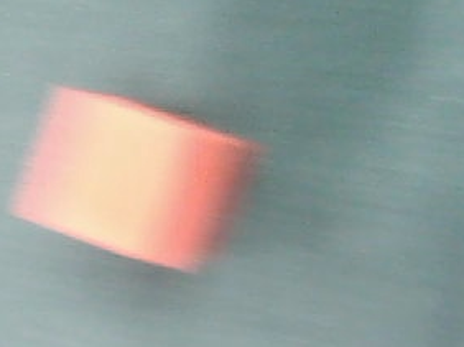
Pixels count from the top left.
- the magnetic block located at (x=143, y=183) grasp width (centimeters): 3
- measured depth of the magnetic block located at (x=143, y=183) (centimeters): 19
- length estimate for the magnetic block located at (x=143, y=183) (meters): 0.06
